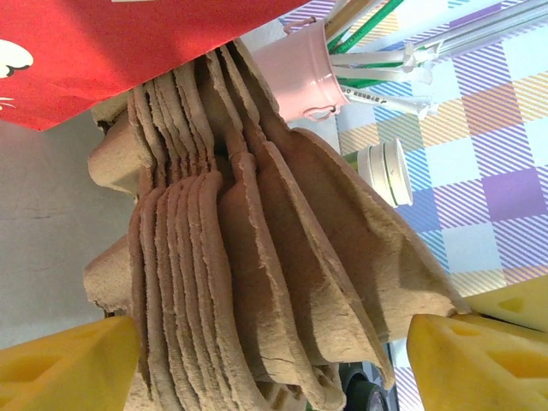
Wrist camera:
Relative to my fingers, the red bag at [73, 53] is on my left.
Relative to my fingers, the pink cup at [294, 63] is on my right.
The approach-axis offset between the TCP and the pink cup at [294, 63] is 11.7 inches.
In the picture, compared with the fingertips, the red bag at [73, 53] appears higher.
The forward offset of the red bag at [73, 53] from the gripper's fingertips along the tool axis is 2.9 inches.
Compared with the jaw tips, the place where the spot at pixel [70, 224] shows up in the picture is higher.
